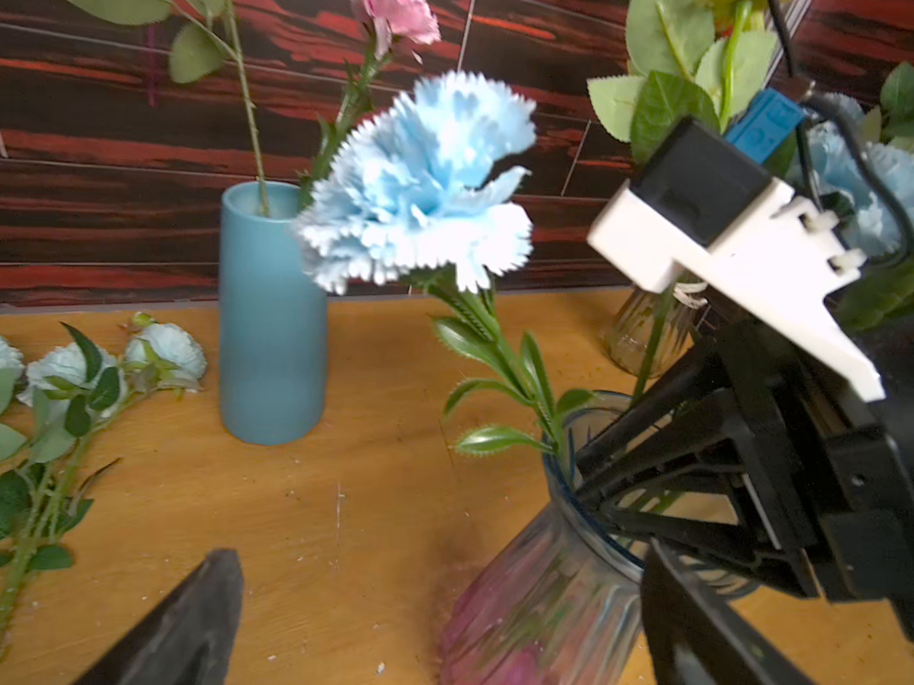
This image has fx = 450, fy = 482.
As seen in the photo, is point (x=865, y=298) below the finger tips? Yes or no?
no

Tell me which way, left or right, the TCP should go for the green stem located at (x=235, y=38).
left

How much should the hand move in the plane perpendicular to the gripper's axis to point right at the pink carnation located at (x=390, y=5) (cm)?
2.7 to the left, then 12.7 up

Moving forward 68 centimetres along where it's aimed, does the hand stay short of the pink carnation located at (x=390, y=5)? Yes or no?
no

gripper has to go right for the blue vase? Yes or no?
no

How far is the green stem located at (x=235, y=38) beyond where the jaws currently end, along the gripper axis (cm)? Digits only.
31.9

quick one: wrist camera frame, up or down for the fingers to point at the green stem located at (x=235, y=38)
up

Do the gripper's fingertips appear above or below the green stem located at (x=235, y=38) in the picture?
below

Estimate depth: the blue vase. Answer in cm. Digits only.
34.7

